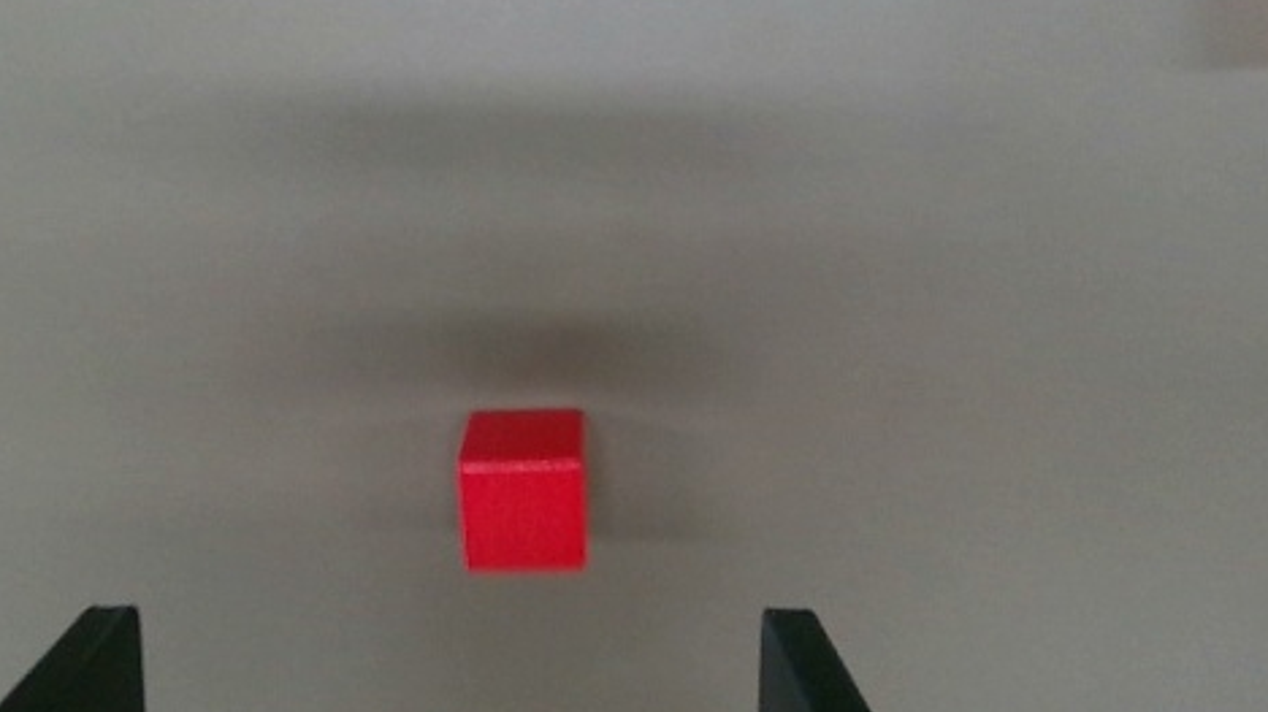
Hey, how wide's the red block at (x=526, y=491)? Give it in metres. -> 0.050 metres
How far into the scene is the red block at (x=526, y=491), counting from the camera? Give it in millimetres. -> 404 millimetres
